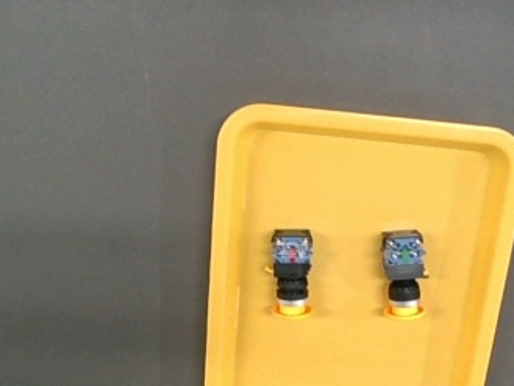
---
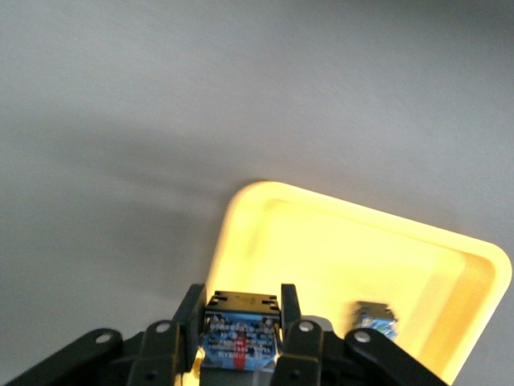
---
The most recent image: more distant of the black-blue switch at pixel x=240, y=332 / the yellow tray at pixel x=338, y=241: the yellow tray
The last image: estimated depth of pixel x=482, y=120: 28.1cm
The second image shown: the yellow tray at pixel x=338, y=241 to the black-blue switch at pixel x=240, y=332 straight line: 19.5cm
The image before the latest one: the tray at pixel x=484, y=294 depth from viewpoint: 53.2cm
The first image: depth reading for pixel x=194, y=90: 53.9cm
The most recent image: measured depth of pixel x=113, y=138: 29.3cm
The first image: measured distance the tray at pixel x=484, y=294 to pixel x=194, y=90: 31.7cm
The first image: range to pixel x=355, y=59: 52.6cm
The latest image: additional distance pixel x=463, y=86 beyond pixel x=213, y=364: 14.1cm
